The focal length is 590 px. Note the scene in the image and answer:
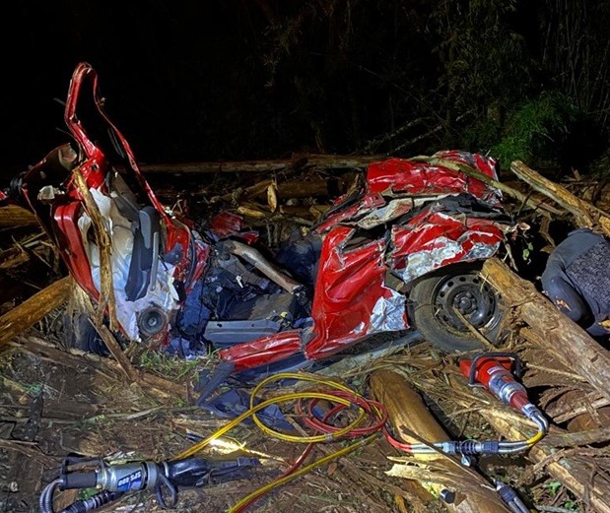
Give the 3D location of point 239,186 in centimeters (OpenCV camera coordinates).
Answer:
(-74, -79, 663)

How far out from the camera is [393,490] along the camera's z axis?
2.91 metres

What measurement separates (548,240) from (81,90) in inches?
130

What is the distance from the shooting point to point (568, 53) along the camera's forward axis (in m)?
7.73

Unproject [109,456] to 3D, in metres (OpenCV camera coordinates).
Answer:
(-1.08, 1.11, 3.24)

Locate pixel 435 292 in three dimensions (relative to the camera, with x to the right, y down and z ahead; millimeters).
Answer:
(809, 227, 3646)

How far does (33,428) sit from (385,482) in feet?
6.93

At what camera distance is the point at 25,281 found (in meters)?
4.93

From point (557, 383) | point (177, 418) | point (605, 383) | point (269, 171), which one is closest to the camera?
point (605, 383)

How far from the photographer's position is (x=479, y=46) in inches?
257

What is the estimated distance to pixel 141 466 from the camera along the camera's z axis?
2.91 metres

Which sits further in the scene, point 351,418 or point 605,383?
point 351,418

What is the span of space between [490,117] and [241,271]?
454 cm

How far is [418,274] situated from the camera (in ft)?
11.3

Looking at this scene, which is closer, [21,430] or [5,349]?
[21,430]

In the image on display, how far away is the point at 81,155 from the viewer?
12.5ft

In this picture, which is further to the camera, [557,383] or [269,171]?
[269,171]

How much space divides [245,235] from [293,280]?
0.61 m

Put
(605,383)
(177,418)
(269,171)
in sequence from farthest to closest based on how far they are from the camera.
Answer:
(269,171) > (177,418) > (605,383)

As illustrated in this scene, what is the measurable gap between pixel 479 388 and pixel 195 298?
6.35ft

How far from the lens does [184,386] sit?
3877 mm

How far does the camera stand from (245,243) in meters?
4.23

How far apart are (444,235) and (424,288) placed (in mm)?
410
